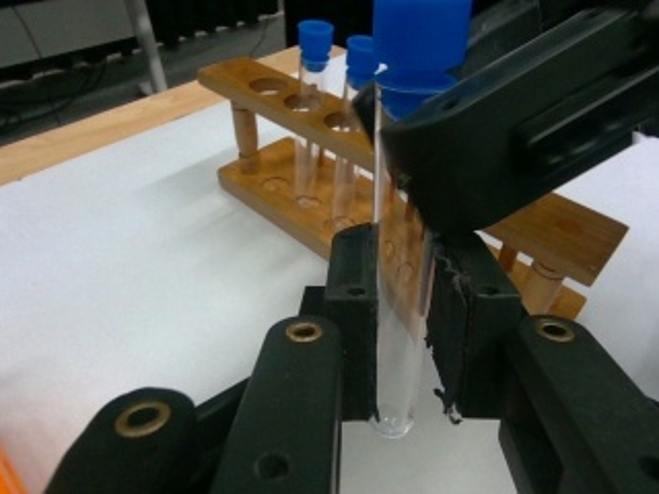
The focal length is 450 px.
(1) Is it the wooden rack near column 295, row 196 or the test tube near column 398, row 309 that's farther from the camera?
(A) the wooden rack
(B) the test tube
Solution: (A)
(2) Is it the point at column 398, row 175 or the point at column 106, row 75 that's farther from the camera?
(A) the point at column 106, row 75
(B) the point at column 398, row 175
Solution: (A)
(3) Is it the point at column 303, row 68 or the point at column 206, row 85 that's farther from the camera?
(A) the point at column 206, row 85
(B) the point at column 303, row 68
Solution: (A)
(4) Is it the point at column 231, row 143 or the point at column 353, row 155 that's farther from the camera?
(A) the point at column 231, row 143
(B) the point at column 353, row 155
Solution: (A)
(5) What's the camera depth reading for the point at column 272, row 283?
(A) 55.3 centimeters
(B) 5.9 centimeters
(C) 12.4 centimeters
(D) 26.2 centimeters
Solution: (D)
